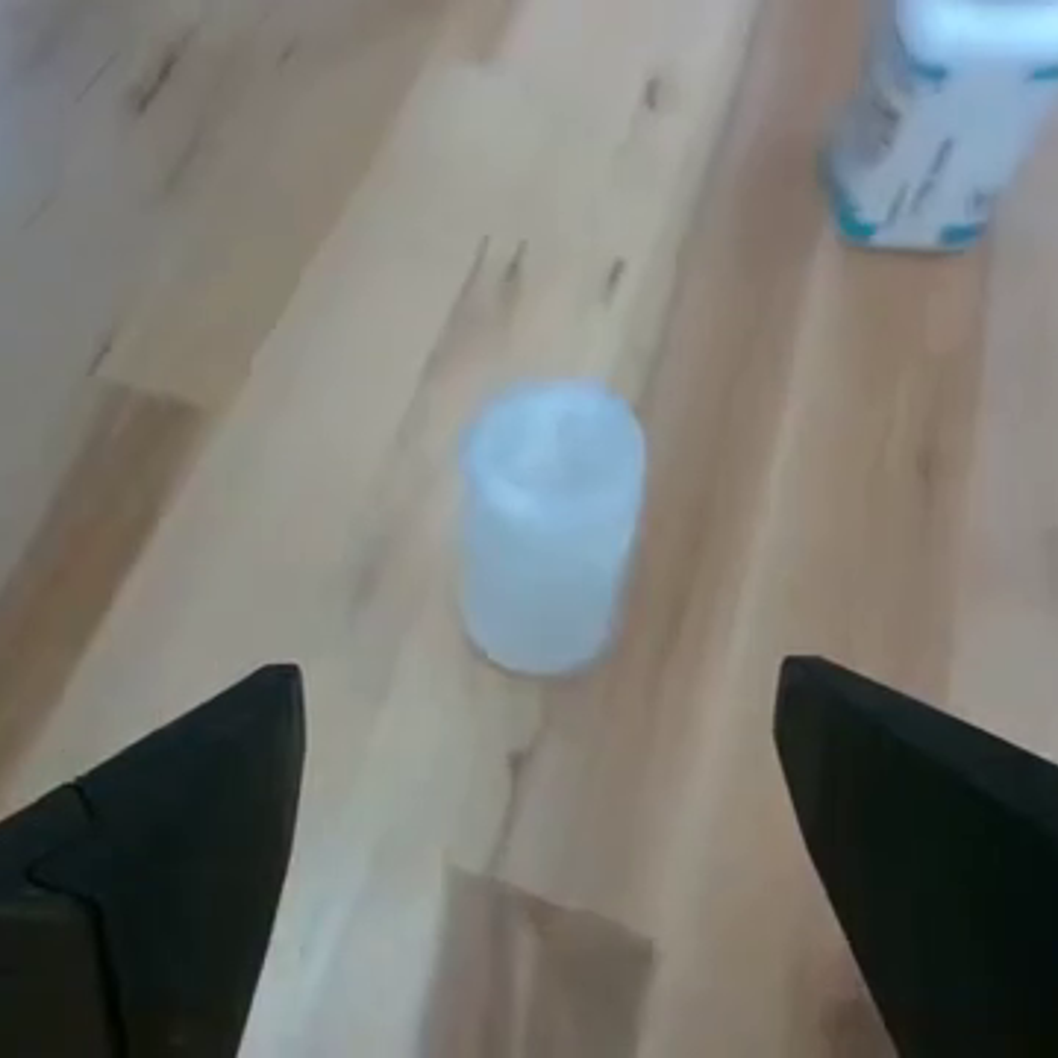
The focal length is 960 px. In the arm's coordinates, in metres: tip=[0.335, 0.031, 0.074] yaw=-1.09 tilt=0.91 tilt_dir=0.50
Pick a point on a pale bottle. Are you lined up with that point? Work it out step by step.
Pale bottle: pixel (548, 527)
Where the gripper would land if lowered vertically: (519, 874)
Offset right in the picture ~ 0.004 m
Offset up in the picture ~ 0.041 m
Picture right, in the arm's axes = (cos(yaw), sin(yaw)) = (cos(-1.09), sin(-1.09)) = (0.462, -0.887)
Picture up, in the arm's axes = (-sin(yaw), cos(yaw)) = (0.887, 0.462)
Move = offset right * picture right + offset up * picture up = 0.004 * (0.462, -0.887) + 0.041 * (0.887, 0.462) = (0.038, 0.015) m
Goal = tip + move = (0.335, 0.031) + (0.038, 0.015) = (0.373, 0.046) m
Distance to move = sqrt(0.038**2 + 0.015**2) = 0.041 m
Lined up (within 0.02 m)? 0.041 >= 0.02, so no
